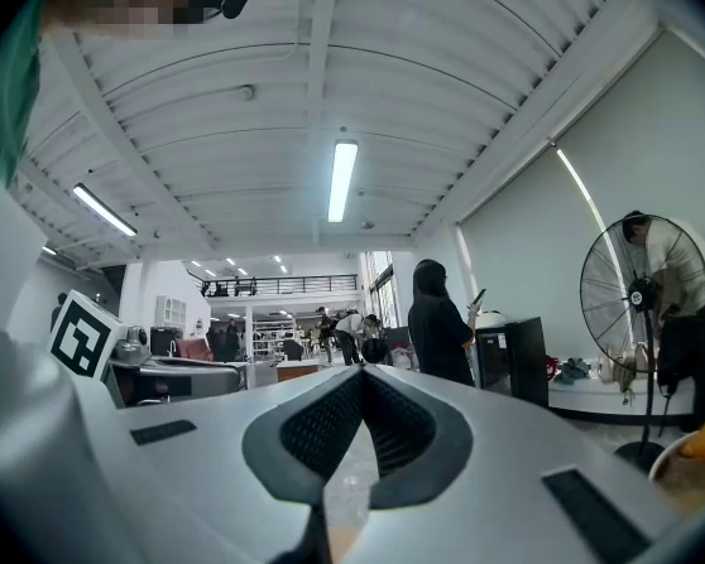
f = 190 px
Operator: Check: the spot at (396, 352) nearer than 1 meter to camera?
Robot: no
Operator: I'd like to know the distance between the spot at (191, 298) and the spot at (271, 112). Use meters.
Robot: 5.88
Operator: Which is closer: the spot at (286, 235), the spot at (511, 148)?
Robot: spot at (511, 148)
Operator: How far away does the spot at (446, 198) sit from the point where this was shot in meters?
Robot: 2.51
Operator: Let me know how far beyond the spot at (271, 112) the spot at (461, 181) sits along the viewing direction. Use meters.
Robot: 0.91
Operator: What's the depth of the spot at (191, 298) in this frame in meters?
Robot: 4.90
Operator: Kindly provide the distance between the spot at (461, 181) and the spot at (446, 198). Use meters.
Robot: 0.40
